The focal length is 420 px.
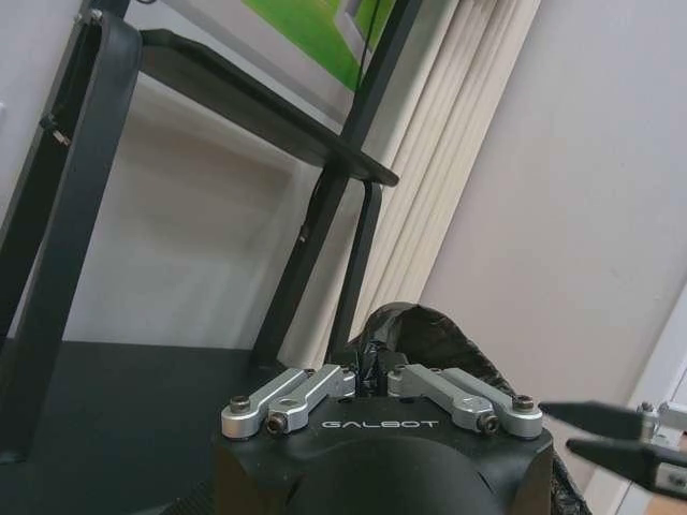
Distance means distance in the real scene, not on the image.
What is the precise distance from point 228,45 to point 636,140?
0.975 metres

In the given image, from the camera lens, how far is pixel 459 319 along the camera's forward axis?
48.22 inches

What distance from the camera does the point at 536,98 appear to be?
1206 millimetres

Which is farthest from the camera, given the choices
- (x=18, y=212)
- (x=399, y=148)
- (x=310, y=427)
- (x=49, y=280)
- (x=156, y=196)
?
(x=399, y=148)

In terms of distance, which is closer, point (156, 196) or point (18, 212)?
point (18, 212)

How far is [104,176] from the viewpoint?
47.8cm

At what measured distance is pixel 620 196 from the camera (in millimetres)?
1032

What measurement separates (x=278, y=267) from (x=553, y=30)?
1040 mm

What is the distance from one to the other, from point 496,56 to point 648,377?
0.885 metres

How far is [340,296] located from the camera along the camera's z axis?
86.4cm

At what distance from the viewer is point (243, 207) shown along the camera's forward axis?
0.947m

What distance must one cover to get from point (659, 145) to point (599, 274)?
335 mm

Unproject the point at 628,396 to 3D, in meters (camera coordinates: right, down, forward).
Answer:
(0.634, 0.298, 0.939)

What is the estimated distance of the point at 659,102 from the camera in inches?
40.02

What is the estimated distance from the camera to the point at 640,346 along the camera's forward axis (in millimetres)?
948

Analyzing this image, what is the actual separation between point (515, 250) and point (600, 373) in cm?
36.9

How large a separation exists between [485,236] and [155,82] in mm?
920

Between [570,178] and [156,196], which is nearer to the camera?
[156,196]

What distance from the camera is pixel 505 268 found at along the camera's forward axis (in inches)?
46.31

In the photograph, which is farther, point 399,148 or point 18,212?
point 399,148

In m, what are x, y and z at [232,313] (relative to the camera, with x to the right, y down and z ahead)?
(-0.274, 0.122, 1.024)

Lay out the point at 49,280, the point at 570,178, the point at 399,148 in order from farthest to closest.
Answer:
the point at 570,178, the point at 399,148, the point at 49,280

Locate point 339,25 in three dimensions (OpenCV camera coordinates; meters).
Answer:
(-0.013, -0.543, 0.957)
